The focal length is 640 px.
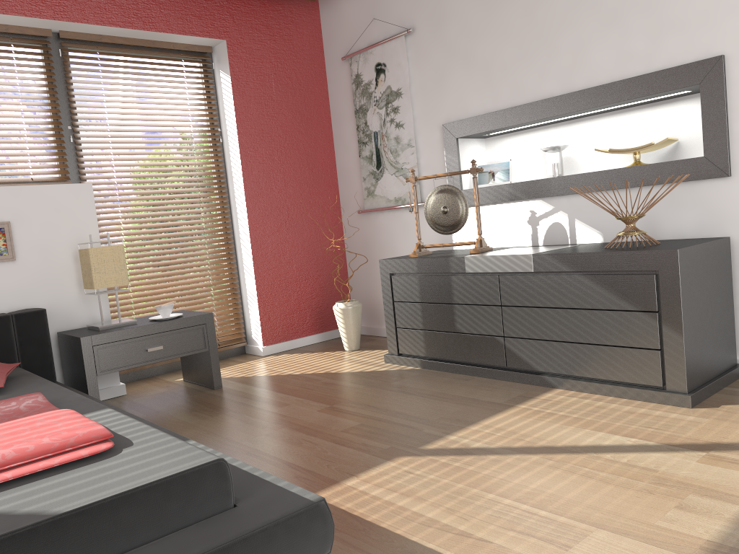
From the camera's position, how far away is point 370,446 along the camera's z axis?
2.38 metres

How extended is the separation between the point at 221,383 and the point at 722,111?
9.12 feet

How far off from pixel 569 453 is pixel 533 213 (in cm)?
170

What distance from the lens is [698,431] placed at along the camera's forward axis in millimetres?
2195

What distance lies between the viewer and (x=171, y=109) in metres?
4.11

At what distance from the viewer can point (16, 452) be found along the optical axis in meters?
1.58

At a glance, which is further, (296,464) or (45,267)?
(45,267)

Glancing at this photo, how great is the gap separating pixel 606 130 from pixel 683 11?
2.38 feet

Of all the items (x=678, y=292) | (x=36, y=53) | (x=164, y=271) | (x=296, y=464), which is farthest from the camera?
(x=164, y=271)

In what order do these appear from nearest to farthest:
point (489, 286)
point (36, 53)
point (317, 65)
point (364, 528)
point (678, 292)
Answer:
point (364, 528) → point (678, 292) → point (489, 286) → point (36, 53) → point (317, 65)

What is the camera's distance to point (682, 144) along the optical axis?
10.2 feet

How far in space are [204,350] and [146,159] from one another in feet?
4.42

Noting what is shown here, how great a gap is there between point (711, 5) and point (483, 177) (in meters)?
1.48

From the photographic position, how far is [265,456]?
2394 mm

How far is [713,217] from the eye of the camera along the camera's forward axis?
282 centimetres

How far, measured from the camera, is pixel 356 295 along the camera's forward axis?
15.7 ft

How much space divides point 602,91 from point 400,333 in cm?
164

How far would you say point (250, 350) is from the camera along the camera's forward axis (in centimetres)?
444

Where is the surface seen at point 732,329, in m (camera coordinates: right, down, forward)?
(1.55, 0.22, 2.73)

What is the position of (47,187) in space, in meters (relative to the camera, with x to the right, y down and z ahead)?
(-1.70, -0.47, 3.38)

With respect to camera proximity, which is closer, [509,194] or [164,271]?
[509,194]

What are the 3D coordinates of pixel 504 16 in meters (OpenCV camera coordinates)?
(0.74, -1.42, 3.49)

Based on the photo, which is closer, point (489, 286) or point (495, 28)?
point (489, 286)
